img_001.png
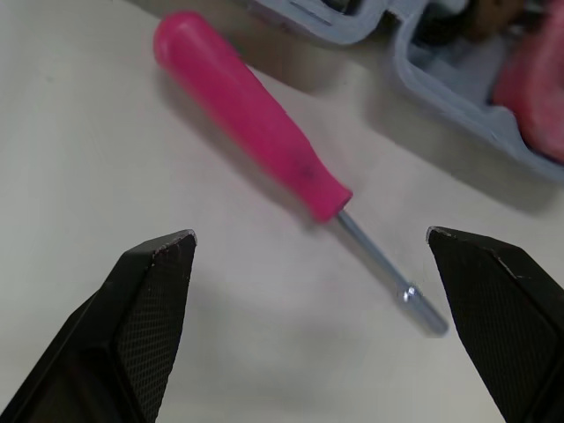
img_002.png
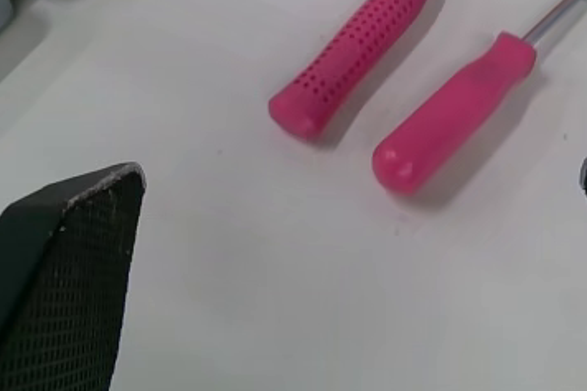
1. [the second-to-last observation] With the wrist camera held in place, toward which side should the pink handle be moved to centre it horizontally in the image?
Right.
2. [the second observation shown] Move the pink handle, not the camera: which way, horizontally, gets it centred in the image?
Left.
